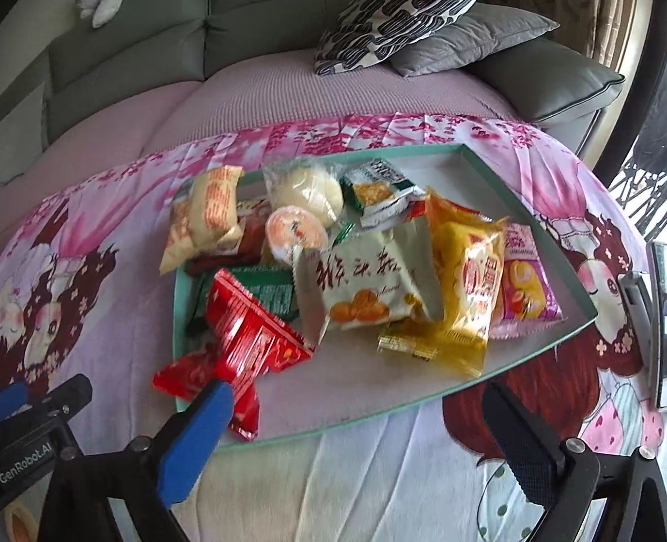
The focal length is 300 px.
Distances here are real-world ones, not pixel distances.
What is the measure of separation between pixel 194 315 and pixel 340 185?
0.155m

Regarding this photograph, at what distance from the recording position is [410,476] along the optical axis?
5.22 inches

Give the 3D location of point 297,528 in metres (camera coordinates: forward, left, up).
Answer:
(0.117, 0.023, -0.140)

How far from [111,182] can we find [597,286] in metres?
0.614

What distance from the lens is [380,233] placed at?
0.176m

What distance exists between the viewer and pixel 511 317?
0.514ft

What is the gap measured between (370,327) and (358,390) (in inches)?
1.67

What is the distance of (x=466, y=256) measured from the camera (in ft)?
0.484

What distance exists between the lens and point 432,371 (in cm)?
16.9

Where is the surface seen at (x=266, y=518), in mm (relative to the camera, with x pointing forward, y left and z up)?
(121, 41, -137)

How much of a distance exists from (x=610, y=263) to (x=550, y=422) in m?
0.202

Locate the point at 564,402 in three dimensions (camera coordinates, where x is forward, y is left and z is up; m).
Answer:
(0.144, -0.157, -0.088)

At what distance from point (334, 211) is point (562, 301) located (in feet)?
0.625

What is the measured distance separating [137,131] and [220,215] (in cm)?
55.6

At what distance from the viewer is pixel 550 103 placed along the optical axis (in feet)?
1.252

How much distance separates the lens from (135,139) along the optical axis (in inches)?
19.05

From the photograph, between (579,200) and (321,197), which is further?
(579,200)

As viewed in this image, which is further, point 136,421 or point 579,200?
point 579,200

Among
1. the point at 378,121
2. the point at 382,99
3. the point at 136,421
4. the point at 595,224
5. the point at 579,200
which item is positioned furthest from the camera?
the point at 382,99

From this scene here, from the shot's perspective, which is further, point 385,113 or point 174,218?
point 385,113

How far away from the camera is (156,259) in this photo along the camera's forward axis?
0.243 metres

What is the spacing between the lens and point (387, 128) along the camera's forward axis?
0.355m

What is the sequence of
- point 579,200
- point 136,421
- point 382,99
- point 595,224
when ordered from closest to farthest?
1. point 136,421
2. point 595,224
3. point 579,200
4. point 382,99
